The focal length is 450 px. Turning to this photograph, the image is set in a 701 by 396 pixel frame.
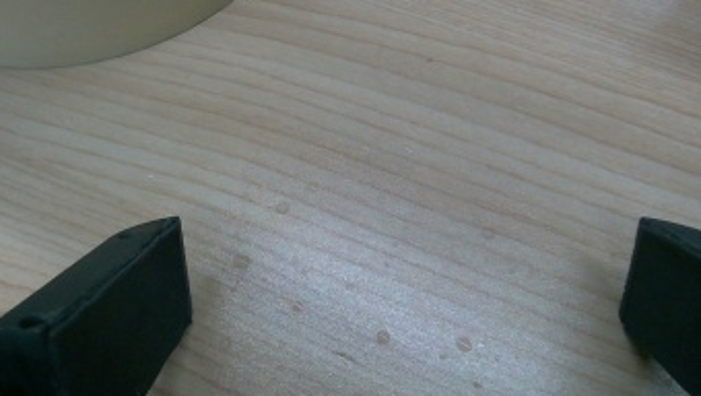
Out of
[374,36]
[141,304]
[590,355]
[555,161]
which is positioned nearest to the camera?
[141,304]

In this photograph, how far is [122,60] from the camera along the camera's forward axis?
135 mm

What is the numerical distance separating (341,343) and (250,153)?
5.4 cm

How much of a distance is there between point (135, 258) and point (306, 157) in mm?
57

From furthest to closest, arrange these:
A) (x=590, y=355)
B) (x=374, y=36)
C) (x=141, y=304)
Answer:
(x=374, y=36), (x=590, y=355), (x=141, y=304)

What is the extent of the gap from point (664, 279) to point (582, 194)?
0.040 meters

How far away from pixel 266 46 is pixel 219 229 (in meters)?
0.060

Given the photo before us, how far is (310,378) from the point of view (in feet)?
0.306

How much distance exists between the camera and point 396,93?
0.126m

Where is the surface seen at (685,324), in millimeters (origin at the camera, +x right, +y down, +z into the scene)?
(54, 20, 69)

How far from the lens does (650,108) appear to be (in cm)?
12.1

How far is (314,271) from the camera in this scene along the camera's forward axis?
10.4cm

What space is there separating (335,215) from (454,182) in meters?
0.031

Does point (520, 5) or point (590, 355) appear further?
point (520, 5)

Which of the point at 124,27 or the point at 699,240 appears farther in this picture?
the point at 124,27

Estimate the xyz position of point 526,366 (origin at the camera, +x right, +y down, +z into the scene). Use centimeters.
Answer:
(3.7, 3.5, 9.3)

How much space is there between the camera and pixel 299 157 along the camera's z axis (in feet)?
0.386

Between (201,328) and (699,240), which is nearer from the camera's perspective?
(699,240)

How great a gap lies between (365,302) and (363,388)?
0.018m

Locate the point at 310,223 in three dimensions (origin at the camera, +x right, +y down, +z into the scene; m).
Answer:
(-0.010, 0.006, 0.109)

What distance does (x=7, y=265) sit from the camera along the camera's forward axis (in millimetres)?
107

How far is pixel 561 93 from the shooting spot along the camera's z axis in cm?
12.4

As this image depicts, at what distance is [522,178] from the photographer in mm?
112
